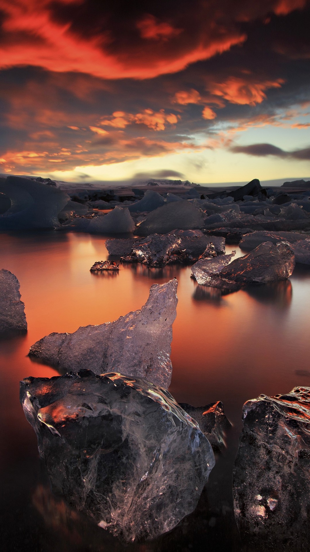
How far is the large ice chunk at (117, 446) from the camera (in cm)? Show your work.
Edges: (38, 452), (213, 452)
Real size ~ 27.0 cm
Apparent size = 213 - 38 = 175 px
Focal length ~ 350 px
Distance from the camera = focal length * real size / apparent size = 350 * 27.0 / 175 = 54.0 cm
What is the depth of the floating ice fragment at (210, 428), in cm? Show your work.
Edges: (181, 403), (218, 450)
Real size ~ 12.2 cm
Apparent size = sqrt((218 - 181)**2 + (450 - 403)**2) = 60 px
Distance from the camera = focal length * real size / apparent size = 350 * 12.2 / 60 = 71.2 cm
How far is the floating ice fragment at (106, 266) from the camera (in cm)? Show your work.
Edges: (90, 267), (118, 266)
Real size ~ 19.4 cm
Apparent size = sqrt((118 - 90)**2 + (267 - 266)**2) = 28 px
Distance from the camera = focal length * real size / apparent size = 350 * 19.4 / 28 = 242.5 cm
